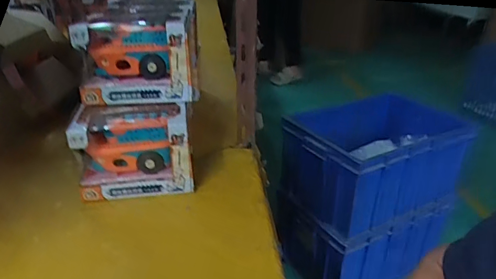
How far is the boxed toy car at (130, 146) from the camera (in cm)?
63.4
